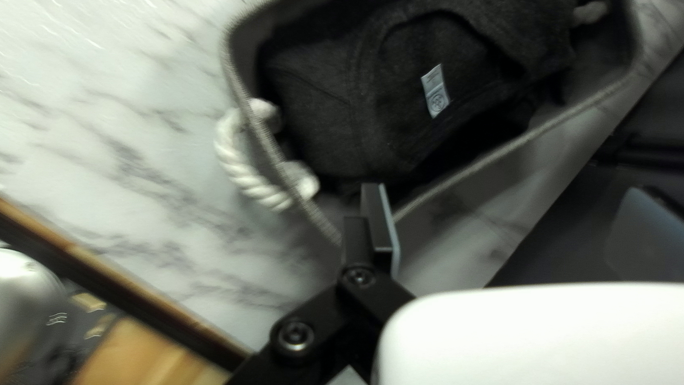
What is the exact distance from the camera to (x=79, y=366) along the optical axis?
0.42 meters

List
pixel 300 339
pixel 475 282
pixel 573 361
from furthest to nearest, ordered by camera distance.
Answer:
pixel 475 282 > pixel 300 339 > pixel 573 361

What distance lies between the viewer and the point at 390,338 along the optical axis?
76mm

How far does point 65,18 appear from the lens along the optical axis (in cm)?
35.3

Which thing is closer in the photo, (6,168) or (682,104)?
(6,168)

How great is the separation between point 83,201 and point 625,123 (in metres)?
0.59

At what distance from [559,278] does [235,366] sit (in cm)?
35.9

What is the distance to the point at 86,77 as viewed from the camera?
36.6cm

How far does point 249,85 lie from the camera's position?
0.33 metres

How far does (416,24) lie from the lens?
35.3 cm

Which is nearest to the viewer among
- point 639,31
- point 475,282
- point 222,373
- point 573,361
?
point 573,361

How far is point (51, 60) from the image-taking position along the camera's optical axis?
0.36m

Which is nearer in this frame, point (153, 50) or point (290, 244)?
point (153, 50)

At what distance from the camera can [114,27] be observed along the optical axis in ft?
1.19

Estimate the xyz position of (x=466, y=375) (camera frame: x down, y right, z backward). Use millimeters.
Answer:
(29, 19, -67)

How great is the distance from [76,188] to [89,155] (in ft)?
0.11

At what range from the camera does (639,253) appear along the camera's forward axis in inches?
5.58

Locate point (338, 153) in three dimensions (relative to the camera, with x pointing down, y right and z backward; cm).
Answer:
(-3.1, -0.3, -33.4)

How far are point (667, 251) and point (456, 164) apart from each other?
277 millimetres

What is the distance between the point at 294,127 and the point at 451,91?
0.458 ft

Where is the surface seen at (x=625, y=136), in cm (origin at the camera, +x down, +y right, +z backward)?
(-6.4, 31.9, -49.5)

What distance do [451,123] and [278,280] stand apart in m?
0.24

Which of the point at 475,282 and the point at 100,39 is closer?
the point at 100,39
